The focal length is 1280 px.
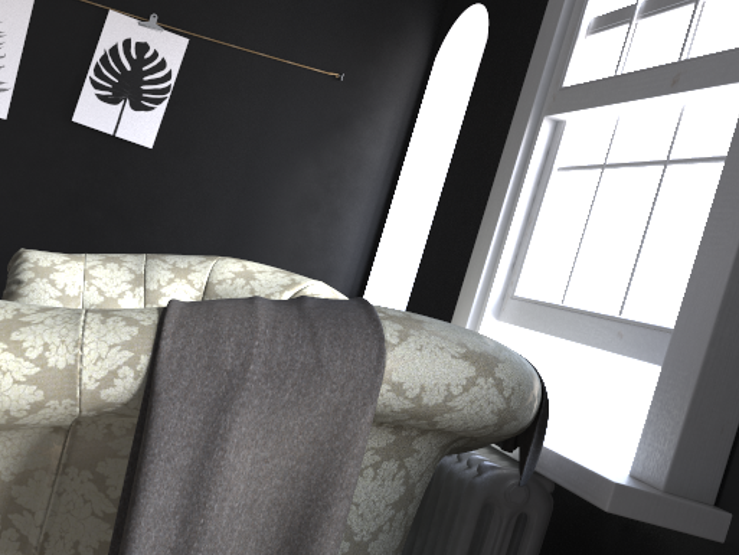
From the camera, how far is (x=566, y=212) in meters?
4.16

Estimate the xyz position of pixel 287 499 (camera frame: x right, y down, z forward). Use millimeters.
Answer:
(-143, 387, 2214)

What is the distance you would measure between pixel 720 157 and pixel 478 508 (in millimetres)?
1087

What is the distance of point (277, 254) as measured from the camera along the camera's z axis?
6.53 metres

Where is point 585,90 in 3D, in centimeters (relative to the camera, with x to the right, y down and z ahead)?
(69, -60, 410)

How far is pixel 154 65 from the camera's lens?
6.33 m

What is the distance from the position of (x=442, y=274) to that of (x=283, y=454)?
3208mm

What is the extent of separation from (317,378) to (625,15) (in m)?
2.27

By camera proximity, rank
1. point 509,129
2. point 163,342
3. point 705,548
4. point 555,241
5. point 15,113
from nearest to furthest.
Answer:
point 163,342 < point 705,548 < point 555,241 < point 509,129 < point 15,113

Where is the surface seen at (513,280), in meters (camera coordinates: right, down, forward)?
(0.49, 0.01, 4.37)

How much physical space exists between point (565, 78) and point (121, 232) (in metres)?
2.80

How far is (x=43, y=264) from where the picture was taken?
4555 mm

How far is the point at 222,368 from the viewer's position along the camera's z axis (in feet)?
7.03

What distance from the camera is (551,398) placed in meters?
4.61

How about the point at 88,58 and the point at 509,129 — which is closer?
the point at 509,129

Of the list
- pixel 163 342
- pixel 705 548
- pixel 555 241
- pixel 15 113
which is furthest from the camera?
pixel 15 113

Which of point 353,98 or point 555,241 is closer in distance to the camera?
point 555,241

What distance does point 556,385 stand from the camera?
4.61m

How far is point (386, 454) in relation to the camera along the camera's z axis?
8.20 feet

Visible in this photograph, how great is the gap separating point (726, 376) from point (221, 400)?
4.15 feet

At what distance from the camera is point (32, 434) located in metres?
2.25

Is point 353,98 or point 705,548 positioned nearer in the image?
point 705,548

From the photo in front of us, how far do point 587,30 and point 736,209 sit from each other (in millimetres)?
1589
